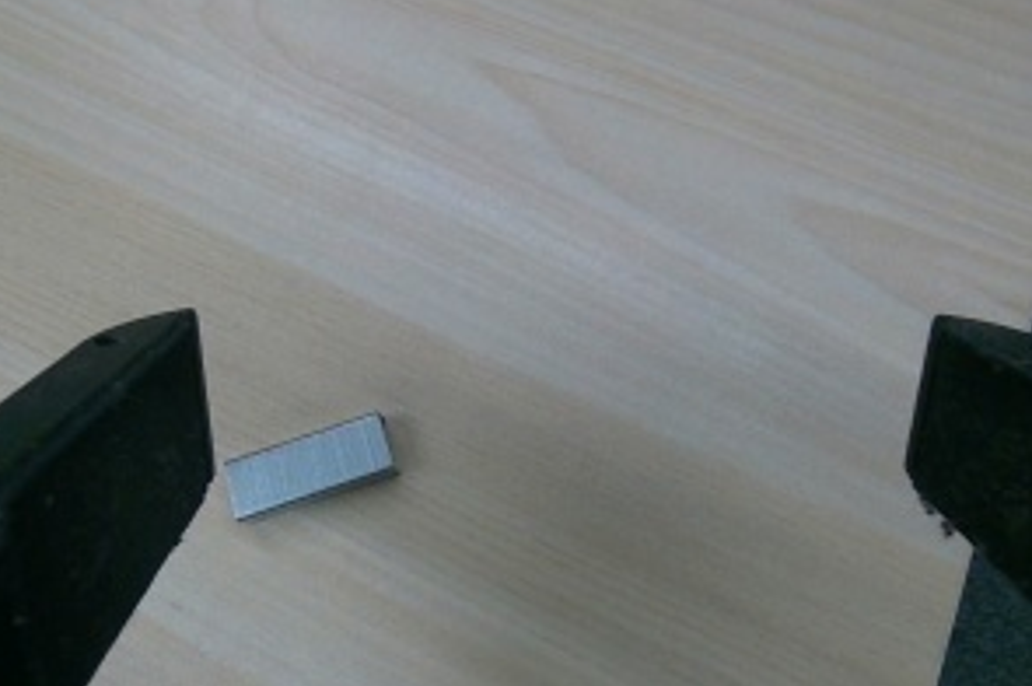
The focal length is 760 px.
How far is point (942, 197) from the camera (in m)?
0.178
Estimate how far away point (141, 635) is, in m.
0.156
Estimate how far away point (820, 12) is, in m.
0.195
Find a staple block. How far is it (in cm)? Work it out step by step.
Pixel: (309, 463)
Endpoints: (229, 491), (390, 441)
Size in pixels = √((390 − 229)² + (491 − 441)²) = 169 px
Physical size ≈ 3.4 cm
Distance from the camera = focal length × physical size / size in pixels = 760 × 3.4 / 169 = 15.3 cm
